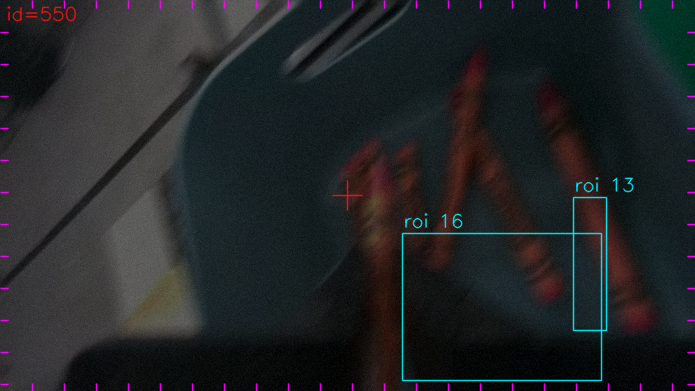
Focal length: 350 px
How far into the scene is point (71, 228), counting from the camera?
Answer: 82.9 inches
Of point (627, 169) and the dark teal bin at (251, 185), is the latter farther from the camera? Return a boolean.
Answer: true
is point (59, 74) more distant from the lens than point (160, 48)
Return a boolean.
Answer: true
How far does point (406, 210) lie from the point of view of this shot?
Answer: 6.0 inches
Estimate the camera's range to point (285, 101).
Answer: 5.5 inches
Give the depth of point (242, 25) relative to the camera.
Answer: 58.1 inches
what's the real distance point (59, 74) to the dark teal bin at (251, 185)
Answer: 122.1 inches
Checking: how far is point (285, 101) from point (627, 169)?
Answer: 4.7 inches
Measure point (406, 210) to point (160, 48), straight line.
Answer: 80.9 inches
